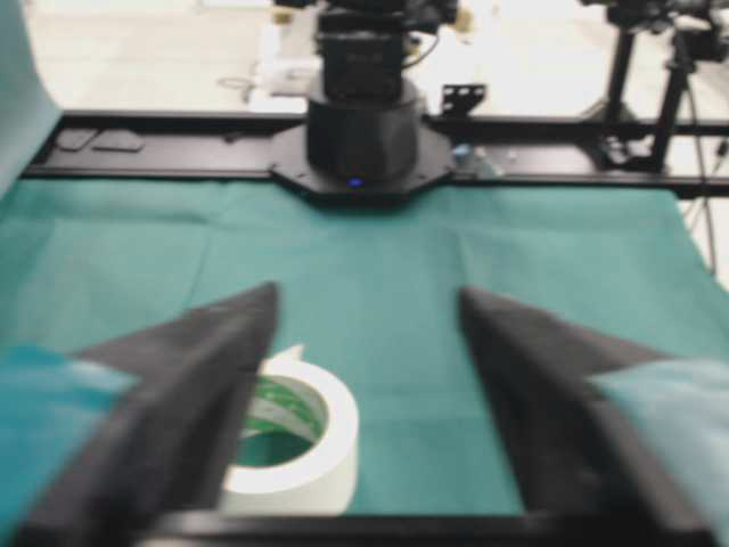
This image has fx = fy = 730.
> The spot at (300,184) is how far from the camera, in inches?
30.1 inches
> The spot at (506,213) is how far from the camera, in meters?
0.760 meters
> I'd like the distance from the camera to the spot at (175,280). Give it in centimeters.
65.4 centimeters
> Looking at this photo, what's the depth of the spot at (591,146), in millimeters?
897 millimeters
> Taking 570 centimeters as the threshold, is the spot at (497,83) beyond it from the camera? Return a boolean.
false
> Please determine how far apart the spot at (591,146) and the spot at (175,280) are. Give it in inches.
21.3 inches
